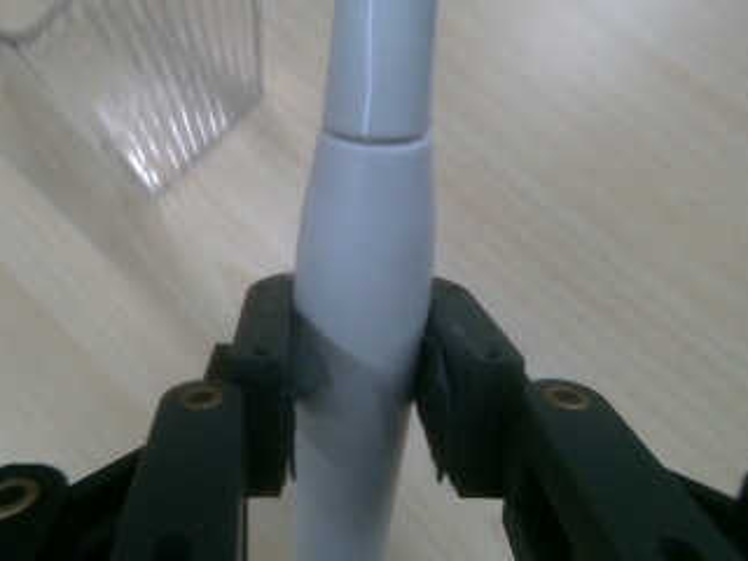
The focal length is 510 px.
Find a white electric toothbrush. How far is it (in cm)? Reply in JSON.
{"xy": [365, 223], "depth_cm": 7.7}
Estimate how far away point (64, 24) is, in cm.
12.6
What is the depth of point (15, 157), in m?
0.232
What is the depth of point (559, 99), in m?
0.239
